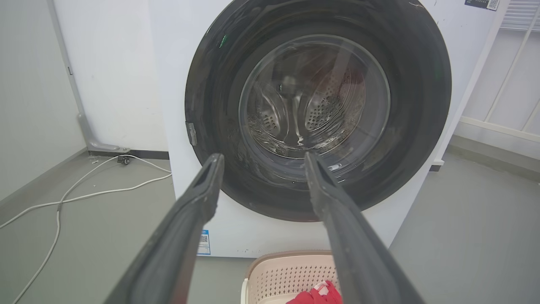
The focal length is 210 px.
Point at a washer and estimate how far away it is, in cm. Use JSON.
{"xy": [308, 75], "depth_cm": 42.1}
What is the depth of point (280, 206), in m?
0.488
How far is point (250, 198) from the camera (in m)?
0.477
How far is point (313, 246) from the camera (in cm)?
60.1
